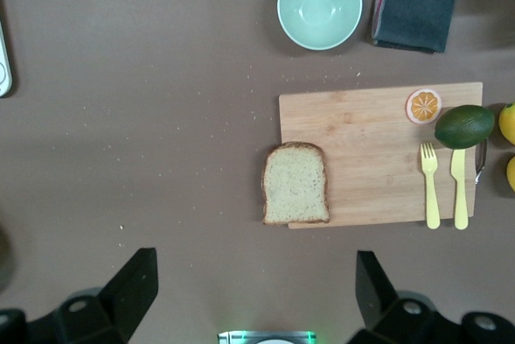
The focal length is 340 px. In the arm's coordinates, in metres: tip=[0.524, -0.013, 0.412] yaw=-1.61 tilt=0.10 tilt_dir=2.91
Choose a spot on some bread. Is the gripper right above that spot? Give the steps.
Bread: at (294, 173)
Where the gripper would land: (277, 118)
Gap right in the picture ≈ 0.027 m
Gap up in the picture ≈ -0.087 m
Picture right, in the arm's axes = (cos(yaw), sin(yaw)) = (cos(-1.61), sin(-1.61)) = (-0.039, -0.999)
Picture up, in the arm's axes = (-sin(yaw), cos(yaw)) = (0.999, -0.039)
Move = gap right × picture right + gap up × picture up = 0.027 × (-0.039, -0.999) + (-0.087) × (0.999, -0.039) = (-0.088, -0.024) m
Goal = tip + move = (0.524, -0.013) + (-0.088, -0.024) = (0.436, -0.037) m
Distance to move = √((-0.088)² + (-0.024)²) = 0.091 m
Lined up (within 0.02 m)? 0.091 ≥ 0.02, so no
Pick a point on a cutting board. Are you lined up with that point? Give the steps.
Cutting board: at (364, 131)
Where the gripper would land: (277, 118)
Gap right in the picture ≈ 0.143 m
Gap up in the picture ≈ -0.020 m
Picture right, in the arm's axes = (cos(yaw), sin(yaw)) = (cos(-1.61), sin(-1.61)) = (-0.039, -0.999)
Picture up, in the arm's axes = (-sin(yaw), cos(yaw)) = (0.999, -0.039)
Move = gap right × picture right + gap up × picture up = 0.143 × (-0.039, -0.999) + (-0.020) × (0.999, -0.039) = (-0.026, -0.142) m
Goal = tip + move = (0.524, -0.013) + (-0.026, -0.142) = (0.498, -0.155) m
Distance to move = √((-0.026)² + (-0.142)²) = 0.144 m
Lined up (within 0.02 m)? 0.144 ≥ 0.02, so no
